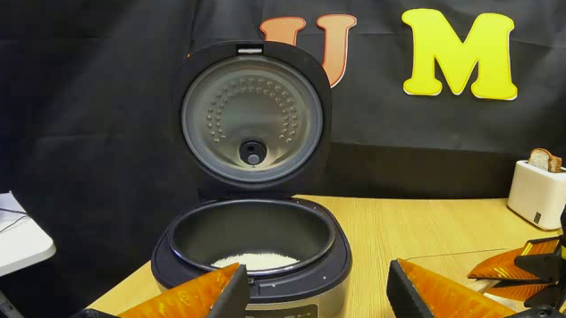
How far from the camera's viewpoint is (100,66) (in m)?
0.724

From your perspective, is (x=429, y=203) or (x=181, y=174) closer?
(x=429, y=203)

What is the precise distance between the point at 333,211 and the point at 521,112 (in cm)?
60.3

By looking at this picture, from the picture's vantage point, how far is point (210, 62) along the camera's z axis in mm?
319

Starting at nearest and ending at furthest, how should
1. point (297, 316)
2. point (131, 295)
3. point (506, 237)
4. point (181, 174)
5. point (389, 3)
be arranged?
1. point (297, 316)
2. point (131, 295)
3. point (506, 237)
4. point (389, 3)
5. point (181, 174)

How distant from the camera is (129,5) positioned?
0.718 m

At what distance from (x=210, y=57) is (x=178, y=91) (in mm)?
64

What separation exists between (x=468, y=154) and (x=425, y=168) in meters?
0.136

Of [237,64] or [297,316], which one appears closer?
[297,316]

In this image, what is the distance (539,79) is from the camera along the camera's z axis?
0.493 m

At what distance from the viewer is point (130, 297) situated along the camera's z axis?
12.64 inches

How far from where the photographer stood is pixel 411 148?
2.368 feet

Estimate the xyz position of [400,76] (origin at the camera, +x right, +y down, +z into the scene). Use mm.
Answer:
(315, -257, 695)

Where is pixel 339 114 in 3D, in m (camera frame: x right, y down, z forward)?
(0.159, -0.143, 0.786)

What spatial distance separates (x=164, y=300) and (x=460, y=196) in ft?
2.697

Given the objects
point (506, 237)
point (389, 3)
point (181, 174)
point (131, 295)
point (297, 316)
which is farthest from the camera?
point (181, 174)

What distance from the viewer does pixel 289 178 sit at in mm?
388

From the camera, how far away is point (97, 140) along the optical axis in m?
0.774

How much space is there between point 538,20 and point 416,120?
52.7cm

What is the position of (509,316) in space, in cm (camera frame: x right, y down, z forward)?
(7.2, 6.3, 5.7)

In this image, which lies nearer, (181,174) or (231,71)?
(231,71)

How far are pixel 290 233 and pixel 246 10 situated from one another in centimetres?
84.8

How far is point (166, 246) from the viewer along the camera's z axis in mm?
262
